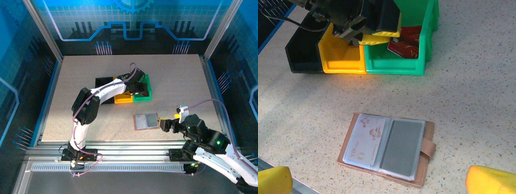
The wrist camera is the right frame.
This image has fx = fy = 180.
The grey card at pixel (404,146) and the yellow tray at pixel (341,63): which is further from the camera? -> the yellow tray
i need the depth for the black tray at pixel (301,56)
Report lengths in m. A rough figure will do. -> 0.49 m
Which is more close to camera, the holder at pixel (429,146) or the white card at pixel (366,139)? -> the holder
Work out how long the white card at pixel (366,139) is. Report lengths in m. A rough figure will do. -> 0.09 m
